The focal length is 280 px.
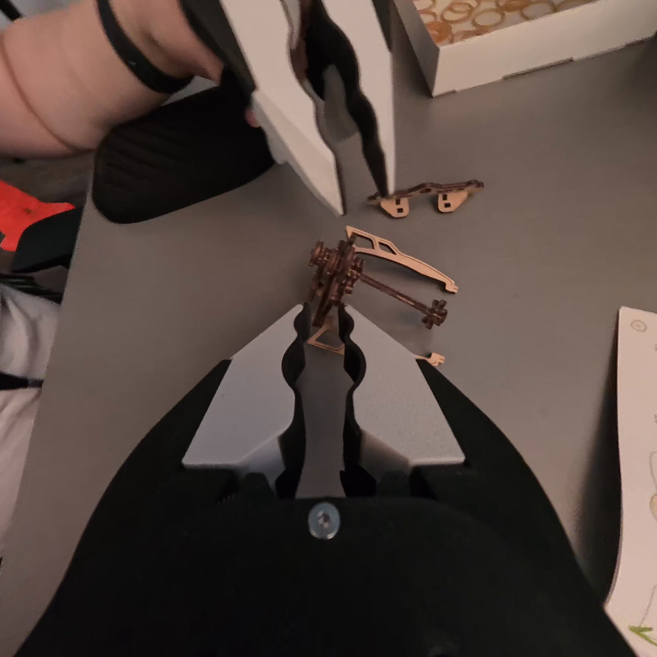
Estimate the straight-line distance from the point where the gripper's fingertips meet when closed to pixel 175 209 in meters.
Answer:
0.19

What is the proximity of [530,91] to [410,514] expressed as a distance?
315 millimetres

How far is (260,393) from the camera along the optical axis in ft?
0.27

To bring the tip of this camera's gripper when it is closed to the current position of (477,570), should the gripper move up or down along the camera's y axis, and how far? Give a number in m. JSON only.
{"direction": "down", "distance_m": 0.052}

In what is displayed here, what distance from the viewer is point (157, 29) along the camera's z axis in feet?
0.57

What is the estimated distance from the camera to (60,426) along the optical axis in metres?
0.19

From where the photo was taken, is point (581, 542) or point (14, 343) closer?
point (581, 542)

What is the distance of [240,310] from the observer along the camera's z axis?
0.650 ft

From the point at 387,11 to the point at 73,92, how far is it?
0.937 feet

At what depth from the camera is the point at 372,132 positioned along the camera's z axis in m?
0.14

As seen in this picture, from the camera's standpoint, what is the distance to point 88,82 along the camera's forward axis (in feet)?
0.79

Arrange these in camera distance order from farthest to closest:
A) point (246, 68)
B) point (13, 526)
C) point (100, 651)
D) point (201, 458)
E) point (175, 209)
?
point (175, 209)
point (13, 526)
point (246, 68)
point (201, 458)
point (100, 651)

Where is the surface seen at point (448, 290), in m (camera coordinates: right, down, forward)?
(0.075, -0.024, 0.172)

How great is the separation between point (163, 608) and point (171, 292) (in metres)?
0.21

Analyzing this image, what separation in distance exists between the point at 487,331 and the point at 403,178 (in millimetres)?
133

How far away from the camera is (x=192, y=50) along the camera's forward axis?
6.31 inches

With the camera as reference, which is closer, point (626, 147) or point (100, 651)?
point (100, 651)

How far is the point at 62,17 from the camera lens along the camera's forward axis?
225 mm

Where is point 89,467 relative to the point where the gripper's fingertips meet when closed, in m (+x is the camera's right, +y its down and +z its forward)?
(-0.152, 0.102, 0.024)

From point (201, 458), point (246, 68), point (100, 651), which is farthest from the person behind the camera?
point (246, 68)

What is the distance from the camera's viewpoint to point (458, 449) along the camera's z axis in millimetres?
66

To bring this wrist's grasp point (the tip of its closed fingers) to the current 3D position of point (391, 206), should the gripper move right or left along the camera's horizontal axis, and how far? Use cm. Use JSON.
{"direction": "right", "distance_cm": 4.7}

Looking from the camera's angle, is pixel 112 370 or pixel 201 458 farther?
pixel 112 370

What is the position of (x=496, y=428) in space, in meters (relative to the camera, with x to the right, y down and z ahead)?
(0.043, 0.026, 0.071)

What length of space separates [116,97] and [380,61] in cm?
25.5

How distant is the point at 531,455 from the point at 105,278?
322 mm

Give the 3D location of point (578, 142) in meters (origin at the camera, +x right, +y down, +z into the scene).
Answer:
(0.177, -0.132, 0.195)
